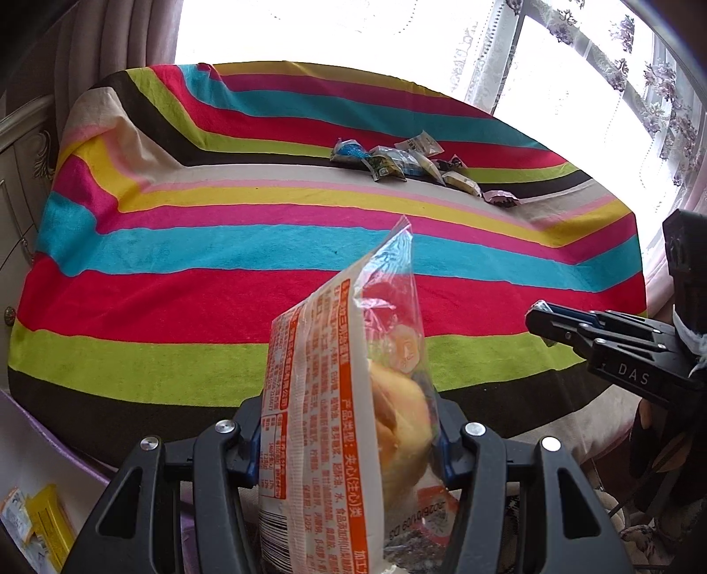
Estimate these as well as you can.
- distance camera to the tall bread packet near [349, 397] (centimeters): 6
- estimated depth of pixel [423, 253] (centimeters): 26
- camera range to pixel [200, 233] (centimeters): 22
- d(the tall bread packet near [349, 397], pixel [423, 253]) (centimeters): 22
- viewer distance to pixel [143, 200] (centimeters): 25
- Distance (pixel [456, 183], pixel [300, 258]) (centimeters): 37
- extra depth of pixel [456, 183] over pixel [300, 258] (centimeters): 21
